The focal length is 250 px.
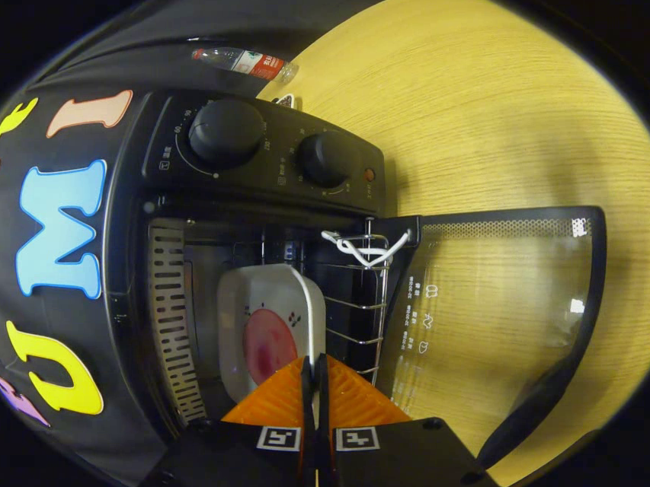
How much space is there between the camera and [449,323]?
146 mm

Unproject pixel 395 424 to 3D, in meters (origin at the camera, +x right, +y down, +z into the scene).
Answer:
(0.024, 0.068, 0.059)

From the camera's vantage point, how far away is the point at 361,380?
10.6 centimetres

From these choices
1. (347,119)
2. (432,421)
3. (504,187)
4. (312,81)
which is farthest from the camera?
(312,81)

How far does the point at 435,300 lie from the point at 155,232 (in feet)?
0.576

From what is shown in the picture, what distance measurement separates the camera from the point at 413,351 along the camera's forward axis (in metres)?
0.164

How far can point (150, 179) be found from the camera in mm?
84

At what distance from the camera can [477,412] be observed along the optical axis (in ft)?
0.359

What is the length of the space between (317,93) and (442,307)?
0.329 metres

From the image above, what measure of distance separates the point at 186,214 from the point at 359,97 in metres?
0.234

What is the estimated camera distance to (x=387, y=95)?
0.656 ft

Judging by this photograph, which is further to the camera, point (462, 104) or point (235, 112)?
point (462, 104)

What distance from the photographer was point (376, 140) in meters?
0.212

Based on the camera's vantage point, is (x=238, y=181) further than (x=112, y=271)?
Yes

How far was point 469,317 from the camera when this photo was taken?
0.136m

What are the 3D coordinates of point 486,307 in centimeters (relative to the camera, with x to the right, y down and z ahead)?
(10.1, 4.3, 12.8)

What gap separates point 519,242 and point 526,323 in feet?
0.182
